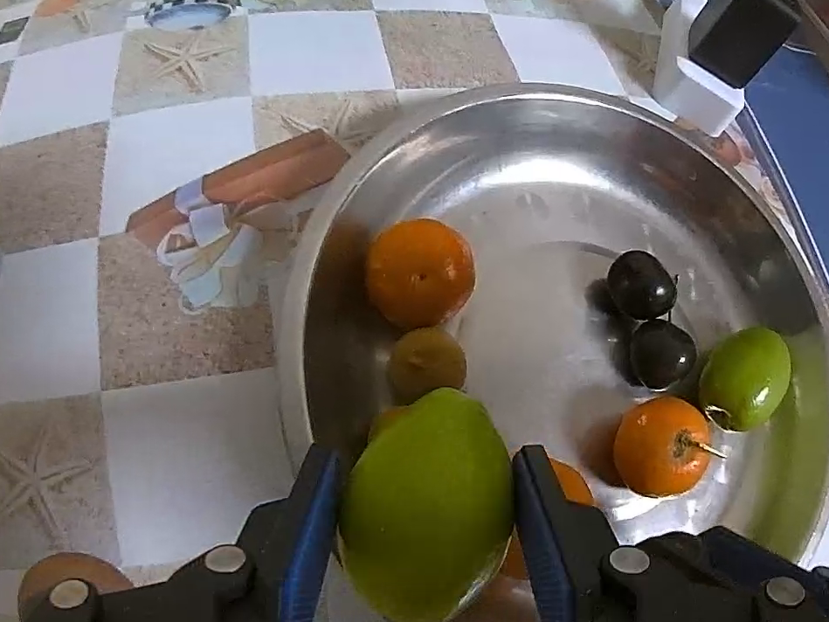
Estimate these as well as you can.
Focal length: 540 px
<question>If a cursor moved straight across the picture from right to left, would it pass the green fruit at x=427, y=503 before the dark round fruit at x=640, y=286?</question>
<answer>No.</answer>
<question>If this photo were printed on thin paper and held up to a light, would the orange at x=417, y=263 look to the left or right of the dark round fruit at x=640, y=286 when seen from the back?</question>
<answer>Right.</answer>
